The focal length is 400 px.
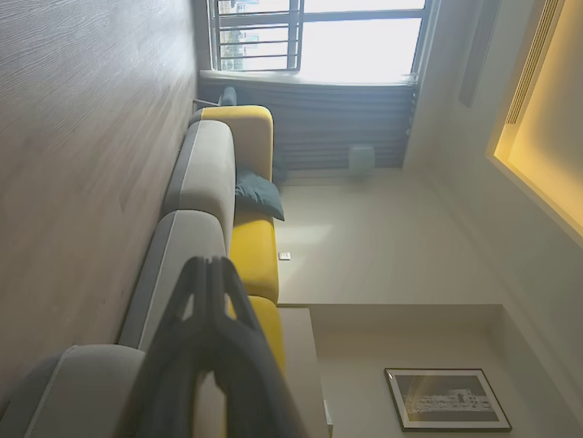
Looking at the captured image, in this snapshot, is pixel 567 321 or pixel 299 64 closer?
pixel 567 321

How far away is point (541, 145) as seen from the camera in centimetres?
318.9

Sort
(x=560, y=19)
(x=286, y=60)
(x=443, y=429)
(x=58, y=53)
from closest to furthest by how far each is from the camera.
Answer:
1. (x=58, y=53)
2. (x=443, y=429)
3. (x=560, y=19)
4. (x=286, y=60)

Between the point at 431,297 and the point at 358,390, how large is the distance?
0.779m

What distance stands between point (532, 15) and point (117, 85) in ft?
9.758

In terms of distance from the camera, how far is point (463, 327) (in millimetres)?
2866

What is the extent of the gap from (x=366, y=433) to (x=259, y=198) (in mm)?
1526

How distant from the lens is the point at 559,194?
3.000 meters

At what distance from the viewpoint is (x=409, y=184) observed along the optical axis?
394.7 cm

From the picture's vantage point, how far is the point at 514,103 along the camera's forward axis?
3226 millimetres

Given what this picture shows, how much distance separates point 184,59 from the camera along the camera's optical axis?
269.3 cm

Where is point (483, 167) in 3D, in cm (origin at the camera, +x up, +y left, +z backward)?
(41.0, -149.1, -342.8)

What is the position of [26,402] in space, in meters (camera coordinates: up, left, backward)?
(-0.330, 0.468, -0.630)

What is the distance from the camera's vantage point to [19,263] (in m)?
0.745

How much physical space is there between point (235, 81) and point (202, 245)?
2.222 metres

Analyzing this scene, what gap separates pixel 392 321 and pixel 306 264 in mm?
661

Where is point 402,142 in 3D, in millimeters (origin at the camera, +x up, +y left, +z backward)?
(730, -1029, -3997)

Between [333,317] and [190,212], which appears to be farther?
[333,317]

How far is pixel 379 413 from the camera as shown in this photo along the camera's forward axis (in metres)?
2.315

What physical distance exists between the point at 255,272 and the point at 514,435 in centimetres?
167.0

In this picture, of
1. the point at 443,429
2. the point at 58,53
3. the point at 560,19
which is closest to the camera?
the point at 58,53

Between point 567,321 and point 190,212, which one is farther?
point 567,321

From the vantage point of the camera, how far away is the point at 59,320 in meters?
0.912
